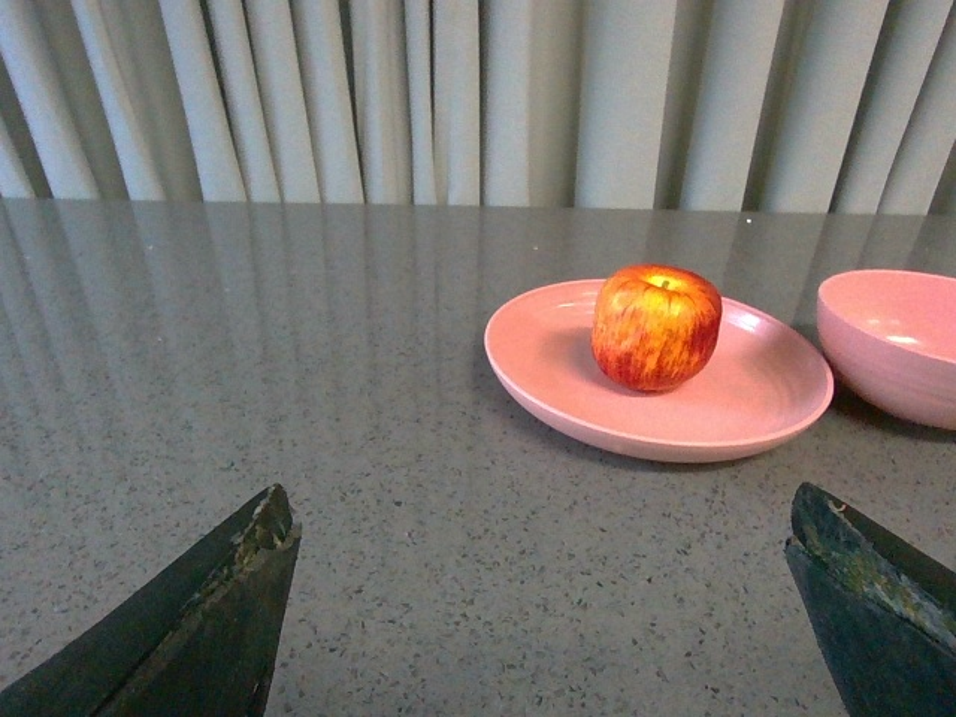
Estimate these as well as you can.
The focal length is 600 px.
Along the approach axis, how far is the plate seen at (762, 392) ahead of the jaws? Measure in cm.
21.4 centimetres.
How far off are the gripper fingertips from the apple? Measure in cm.
22.6 centimetres.
Would you need to slide right to line up with the plate? True or false?
True.
